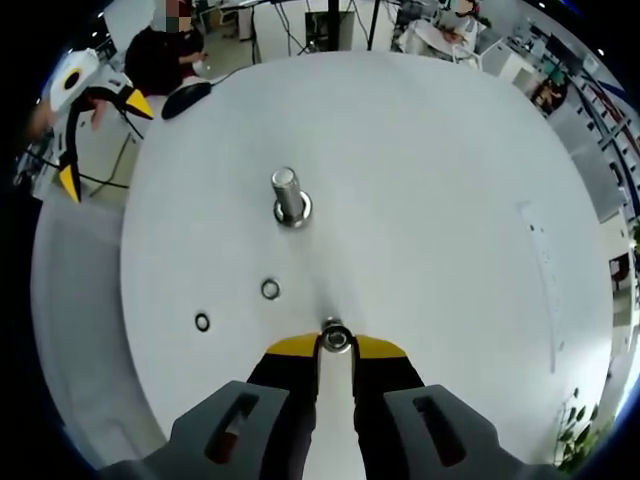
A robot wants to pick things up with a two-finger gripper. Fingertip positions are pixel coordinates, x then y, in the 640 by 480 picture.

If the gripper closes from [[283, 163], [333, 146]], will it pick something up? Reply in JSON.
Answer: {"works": false, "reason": "misses"}

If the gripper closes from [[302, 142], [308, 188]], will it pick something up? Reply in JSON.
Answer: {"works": false, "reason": "finger_hits_object"}

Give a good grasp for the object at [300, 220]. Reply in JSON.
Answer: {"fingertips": [[267, 205], [313, 190]]}

